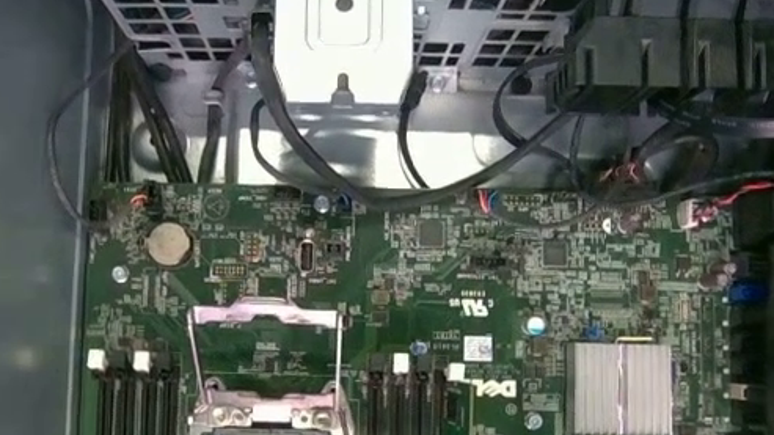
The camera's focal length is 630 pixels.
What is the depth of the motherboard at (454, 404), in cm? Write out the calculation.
Actual size ≈ 30.1 cm
Edge pixels: (82, 386), (731, 418)
Size in the image = √((731 − 82)² + (418 − 386)²) = 650 px
Distance = focal length × actual size / size in the image = 630 × 30.1 / 650 = 29.2 cm
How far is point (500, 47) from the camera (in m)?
0.28
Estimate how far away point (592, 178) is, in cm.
29.2
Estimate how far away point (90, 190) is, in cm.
29.7
